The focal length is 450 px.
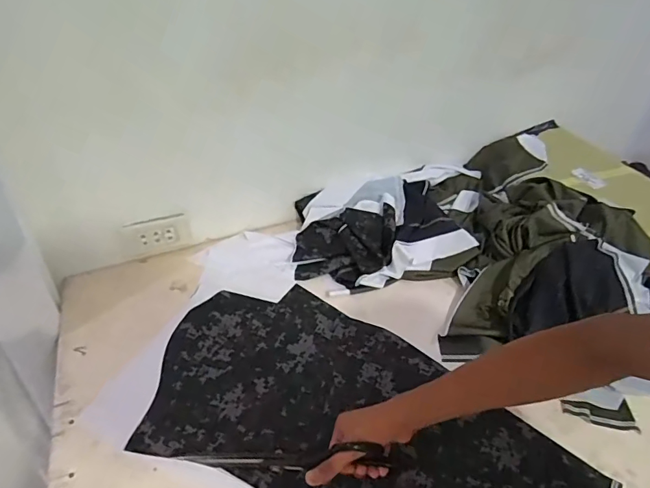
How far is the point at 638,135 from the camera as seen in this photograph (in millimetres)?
1312

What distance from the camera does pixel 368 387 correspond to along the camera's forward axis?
679 millimetres

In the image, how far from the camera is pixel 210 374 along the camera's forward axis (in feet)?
2.308

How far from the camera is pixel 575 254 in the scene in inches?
28.53

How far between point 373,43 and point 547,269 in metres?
0.740

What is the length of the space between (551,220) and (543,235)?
0.031m

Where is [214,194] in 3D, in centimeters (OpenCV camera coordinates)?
(-22.4, -10.1, 91.9)

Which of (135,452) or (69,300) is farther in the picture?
(69,300)

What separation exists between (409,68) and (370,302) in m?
0.740

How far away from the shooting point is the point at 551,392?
451mm

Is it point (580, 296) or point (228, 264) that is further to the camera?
point (228, 264)

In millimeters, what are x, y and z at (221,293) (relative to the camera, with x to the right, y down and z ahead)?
(-188, 90, 824)

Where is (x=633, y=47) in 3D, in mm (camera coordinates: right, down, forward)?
(831, -530, 1166)

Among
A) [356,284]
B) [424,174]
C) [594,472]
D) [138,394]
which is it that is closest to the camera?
[594,472]

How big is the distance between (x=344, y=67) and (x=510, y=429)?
1038 mm

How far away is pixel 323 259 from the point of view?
0.865 m

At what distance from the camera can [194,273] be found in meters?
0.862

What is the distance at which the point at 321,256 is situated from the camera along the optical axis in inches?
34.11

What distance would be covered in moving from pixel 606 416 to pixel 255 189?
2.393ft

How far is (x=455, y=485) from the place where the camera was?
56.6 cm

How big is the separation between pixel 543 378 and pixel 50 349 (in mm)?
757

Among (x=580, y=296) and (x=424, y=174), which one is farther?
(x=424, y=174)

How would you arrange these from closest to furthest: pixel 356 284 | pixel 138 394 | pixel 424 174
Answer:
pixel 138 394 < pixel 356 284 < pixel 424 174
